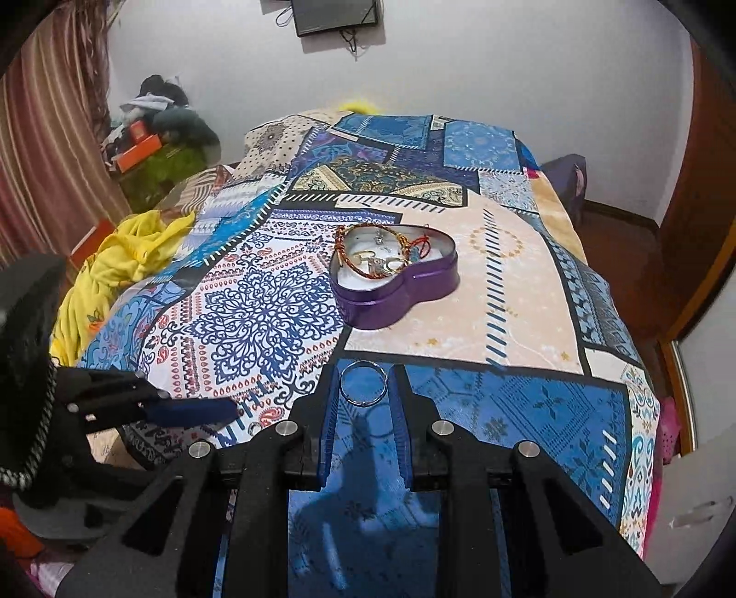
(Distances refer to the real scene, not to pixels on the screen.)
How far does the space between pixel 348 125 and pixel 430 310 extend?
70.2 cm

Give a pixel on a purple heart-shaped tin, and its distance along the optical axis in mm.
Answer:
(396, 295), 190 mm

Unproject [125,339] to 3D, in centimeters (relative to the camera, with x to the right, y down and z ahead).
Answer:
(-23.7, 3.5, 21.7)

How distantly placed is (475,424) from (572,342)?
96 millimetres

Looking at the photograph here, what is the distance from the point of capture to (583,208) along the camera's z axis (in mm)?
1018

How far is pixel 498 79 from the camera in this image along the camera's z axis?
0.912 meters

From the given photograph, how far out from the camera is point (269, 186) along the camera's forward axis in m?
0.538

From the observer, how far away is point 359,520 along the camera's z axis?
0.108m

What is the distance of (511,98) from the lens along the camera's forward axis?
965mm

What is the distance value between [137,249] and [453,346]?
0.709 meters

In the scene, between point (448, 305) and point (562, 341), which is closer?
point (562, 341)

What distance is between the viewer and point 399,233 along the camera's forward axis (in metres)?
0.241

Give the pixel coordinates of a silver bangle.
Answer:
(364, 383)

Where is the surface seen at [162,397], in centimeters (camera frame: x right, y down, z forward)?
(-11.7, 5.6, 13.4)

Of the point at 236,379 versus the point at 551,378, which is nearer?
the point at 551,378

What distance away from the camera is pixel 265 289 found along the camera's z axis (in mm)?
258

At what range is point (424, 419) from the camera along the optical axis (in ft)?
0.274

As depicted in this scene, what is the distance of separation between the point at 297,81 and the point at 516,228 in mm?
1468

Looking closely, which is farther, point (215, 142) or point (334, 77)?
point (215, 142)
